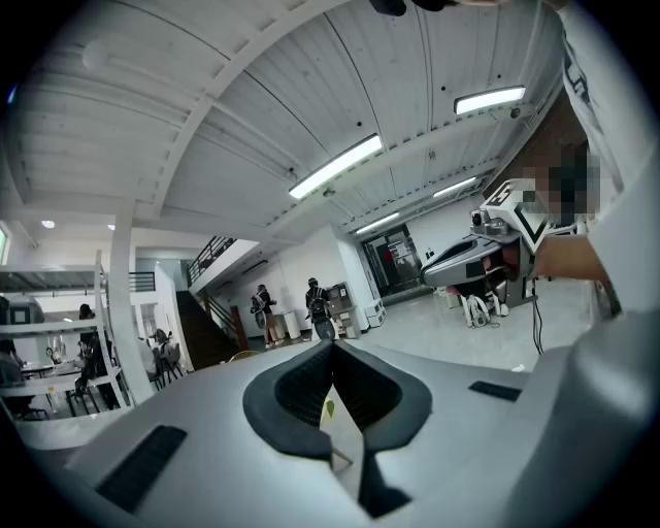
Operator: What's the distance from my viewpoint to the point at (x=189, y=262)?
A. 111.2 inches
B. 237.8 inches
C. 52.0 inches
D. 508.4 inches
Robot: B.
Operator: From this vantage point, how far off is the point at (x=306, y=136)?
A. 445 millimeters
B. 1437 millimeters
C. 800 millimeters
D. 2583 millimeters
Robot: B.
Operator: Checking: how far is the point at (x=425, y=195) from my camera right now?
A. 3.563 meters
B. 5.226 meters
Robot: A.
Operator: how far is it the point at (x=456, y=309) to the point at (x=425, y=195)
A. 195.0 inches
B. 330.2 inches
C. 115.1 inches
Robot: C.
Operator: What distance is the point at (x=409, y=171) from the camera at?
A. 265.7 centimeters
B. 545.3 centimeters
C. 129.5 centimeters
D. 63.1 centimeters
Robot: A.
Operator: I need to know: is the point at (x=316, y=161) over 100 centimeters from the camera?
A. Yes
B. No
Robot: A.
